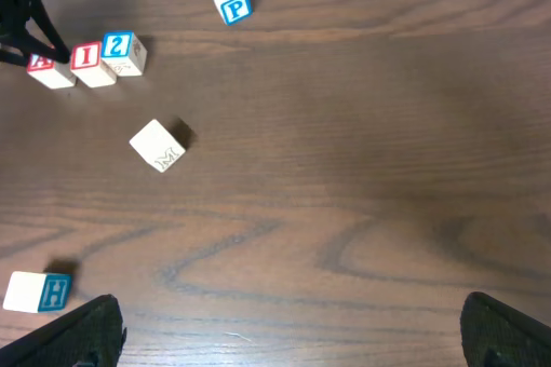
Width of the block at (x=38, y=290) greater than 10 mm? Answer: Yes.
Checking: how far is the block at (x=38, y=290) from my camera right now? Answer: The block at (x=38, y=290) sits about 281 mm away.
